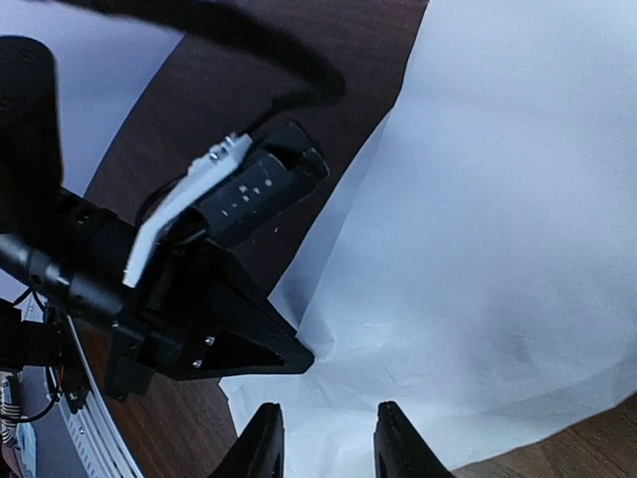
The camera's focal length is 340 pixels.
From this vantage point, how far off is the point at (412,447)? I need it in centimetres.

6.5 cm

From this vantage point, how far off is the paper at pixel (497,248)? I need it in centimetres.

17.3 cm

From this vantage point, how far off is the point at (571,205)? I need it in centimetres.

15.6 cm

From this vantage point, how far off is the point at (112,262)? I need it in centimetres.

13.1 cm

